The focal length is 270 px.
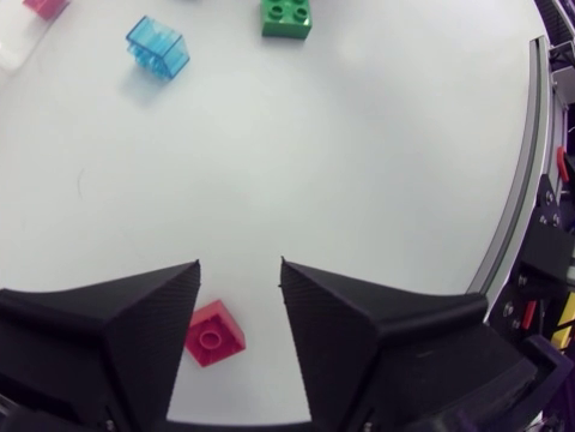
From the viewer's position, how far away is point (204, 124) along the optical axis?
0.509 feet

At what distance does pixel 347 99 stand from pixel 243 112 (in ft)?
0.24

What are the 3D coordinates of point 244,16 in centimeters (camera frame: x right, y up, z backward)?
(-2.4, 14.0, -15.2)

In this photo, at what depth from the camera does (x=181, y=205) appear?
15.7 centimetres

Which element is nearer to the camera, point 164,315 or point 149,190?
point 164,315

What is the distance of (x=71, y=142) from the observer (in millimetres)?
136

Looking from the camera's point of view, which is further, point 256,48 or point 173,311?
point 256,48

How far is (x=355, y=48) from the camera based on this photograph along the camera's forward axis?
17.1cm

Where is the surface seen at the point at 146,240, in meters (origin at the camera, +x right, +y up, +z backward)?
(-0.088, -0.017, -0.155)

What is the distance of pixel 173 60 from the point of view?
0.430ft

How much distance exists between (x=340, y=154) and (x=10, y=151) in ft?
0.83

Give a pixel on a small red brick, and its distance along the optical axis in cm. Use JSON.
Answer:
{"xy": [215, 333], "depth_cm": 14.9}

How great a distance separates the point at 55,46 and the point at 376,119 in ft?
0.84

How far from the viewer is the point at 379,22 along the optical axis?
17.4 centimetres

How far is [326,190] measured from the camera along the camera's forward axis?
0.17m

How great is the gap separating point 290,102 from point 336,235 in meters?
0.09

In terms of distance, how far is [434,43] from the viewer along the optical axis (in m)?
0.19

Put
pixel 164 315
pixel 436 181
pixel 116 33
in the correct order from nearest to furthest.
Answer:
pixel 164 315
pixel 116 33
pixel 436 181
